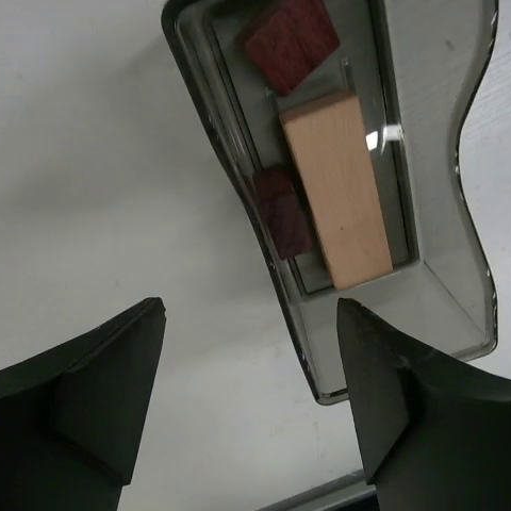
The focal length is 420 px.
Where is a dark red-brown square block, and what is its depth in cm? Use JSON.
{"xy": [283, 215], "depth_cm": 17.7}
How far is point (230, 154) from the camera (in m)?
0.18
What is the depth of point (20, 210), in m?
0.18
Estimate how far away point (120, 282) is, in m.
0.21
